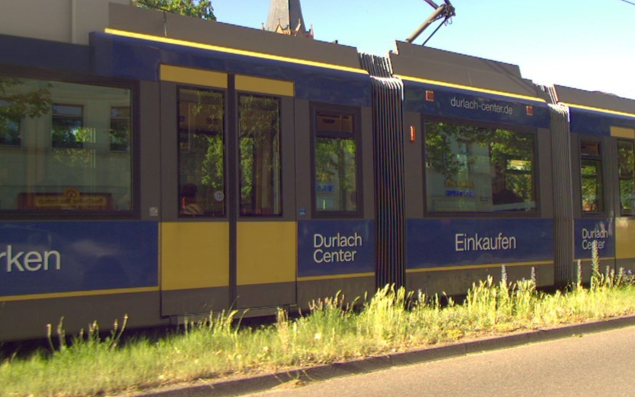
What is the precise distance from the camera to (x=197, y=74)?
568 centimetres

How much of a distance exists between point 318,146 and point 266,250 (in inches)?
51.5

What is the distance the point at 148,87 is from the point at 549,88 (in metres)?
6.14

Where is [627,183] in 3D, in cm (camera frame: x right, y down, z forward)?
(542, -26, 1055)

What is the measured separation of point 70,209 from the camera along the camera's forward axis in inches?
193

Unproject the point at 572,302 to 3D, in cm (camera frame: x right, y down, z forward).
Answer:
(320, 127, 753)

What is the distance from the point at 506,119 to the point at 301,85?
3456mm

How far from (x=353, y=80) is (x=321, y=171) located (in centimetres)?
122

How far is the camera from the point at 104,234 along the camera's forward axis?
200 inches

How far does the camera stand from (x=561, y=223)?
9.06 meters

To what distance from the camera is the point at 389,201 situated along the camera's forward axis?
7145mm

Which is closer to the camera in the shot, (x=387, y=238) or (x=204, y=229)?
(x=204, y=229)

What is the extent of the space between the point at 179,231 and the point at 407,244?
302cm

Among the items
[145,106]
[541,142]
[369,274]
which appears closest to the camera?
[369,274]

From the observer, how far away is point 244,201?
591 cm

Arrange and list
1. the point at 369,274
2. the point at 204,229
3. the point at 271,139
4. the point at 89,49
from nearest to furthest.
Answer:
the point at 89,49
the point at 204,229
the point at 271,139
the point at 369,274

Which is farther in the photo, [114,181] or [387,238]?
[387,238]

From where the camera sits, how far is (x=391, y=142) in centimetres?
719

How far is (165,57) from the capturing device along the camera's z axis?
5470mm

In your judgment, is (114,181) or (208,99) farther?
(208,99)

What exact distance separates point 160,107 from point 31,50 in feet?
9.69

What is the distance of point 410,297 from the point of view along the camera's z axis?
24.1ft

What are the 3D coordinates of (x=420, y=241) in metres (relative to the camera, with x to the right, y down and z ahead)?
(1.28, 0.52, 7.36)
